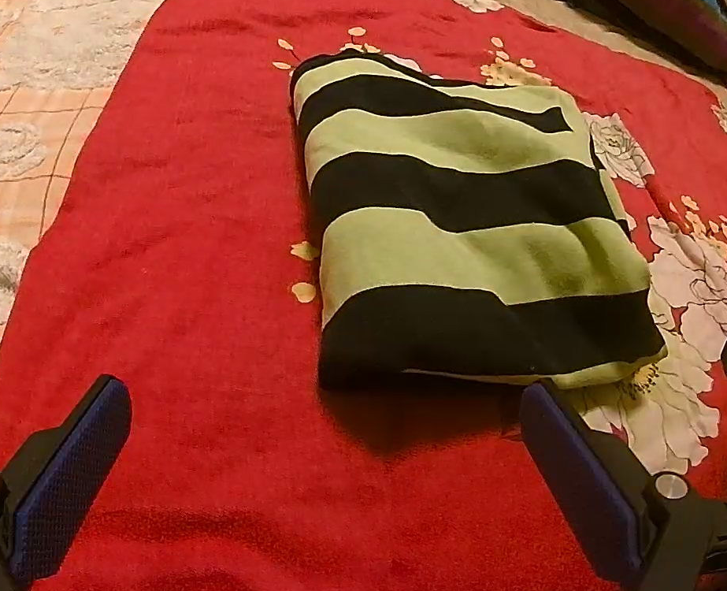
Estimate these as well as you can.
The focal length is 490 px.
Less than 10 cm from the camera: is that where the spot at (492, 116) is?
No.

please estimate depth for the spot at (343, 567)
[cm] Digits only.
17.8

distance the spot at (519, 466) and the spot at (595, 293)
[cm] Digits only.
9.6

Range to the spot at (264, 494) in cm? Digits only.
18.8

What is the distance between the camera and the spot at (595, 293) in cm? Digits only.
23.2

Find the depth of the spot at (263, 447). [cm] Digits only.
19.9

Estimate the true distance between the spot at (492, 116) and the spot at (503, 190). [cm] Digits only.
4.9

